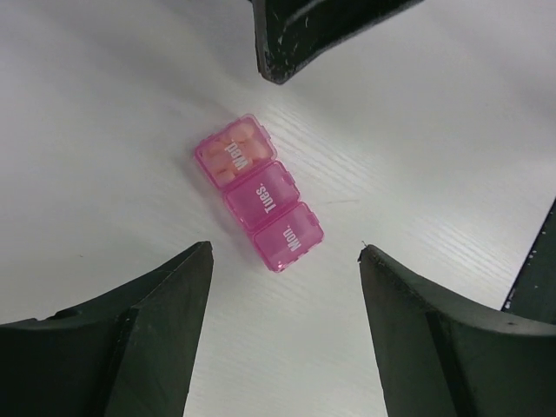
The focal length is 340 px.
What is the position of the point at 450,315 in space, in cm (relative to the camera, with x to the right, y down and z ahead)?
(3.7, 2.3, 7.4)

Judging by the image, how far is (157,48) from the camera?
0.625 ft

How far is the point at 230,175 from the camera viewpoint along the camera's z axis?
7.34 inches

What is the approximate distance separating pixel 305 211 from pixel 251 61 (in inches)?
3.83

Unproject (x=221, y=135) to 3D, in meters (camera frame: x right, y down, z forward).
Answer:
(-0.034, -0.040, 0.186)

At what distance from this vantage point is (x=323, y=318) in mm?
233

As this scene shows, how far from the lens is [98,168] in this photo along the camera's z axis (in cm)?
18.7

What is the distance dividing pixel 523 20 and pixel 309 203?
227 mm

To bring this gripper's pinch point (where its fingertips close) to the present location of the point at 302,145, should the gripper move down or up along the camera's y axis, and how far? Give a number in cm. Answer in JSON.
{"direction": "up", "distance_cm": 6.0}

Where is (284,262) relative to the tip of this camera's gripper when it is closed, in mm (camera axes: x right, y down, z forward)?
(0, 12, 48)

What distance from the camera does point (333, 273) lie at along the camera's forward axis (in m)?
0.233

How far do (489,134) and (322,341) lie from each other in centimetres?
20.3

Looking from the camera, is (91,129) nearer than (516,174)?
Yes

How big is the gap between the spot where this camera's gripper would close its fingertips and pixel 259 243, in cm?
4.6

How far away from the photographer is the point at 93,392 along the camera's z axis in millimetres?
64

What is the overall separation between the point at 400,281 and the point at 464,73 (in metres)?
0.220

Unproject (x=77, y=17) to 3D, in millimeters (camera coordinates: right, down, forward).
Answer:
(-109, -102, 178)

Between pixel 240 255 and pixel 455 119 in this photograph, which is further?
pixel 455 119

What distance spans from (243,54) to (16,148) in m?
0.134

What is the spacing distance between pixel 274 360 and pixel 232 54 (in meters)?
0.196

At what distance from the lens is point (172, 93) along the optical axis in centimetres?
19.4

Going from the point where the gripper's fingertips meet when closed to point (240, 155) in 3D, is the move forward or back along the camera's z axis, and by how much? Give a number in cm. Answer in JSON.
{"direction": "forward", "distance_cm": 3.7}

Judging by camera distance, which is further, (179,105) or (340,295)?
(340,295)

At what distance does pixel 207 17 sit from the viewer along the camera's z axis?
0.645 ft

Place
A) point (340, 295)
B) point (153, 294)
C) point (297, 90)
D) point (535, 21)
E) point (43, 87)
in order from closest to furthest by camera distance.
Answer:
point (153, 294), point (43, 87), point (297, 90), point (340, 295), point (535, 21)

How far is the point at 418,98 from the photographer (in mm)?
242

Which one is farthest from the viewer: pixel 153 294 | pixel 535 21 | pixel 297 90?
pixel 535 21
